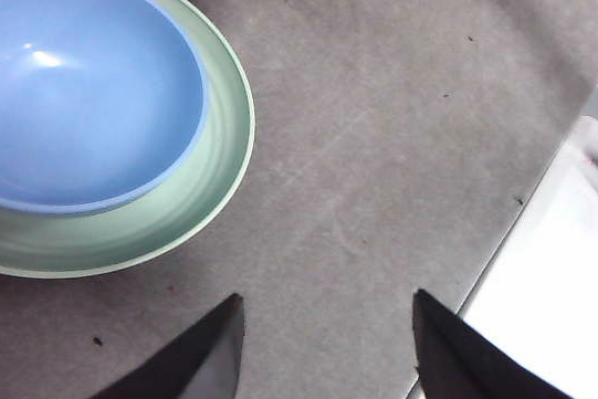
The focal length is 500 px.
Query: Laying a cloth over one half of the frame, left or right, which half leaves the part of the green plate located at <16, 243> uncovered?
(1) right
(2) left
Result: (1) right
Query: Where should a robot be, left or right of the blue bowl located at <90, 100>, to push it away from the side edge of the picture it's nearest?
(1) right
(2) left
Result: (2) left
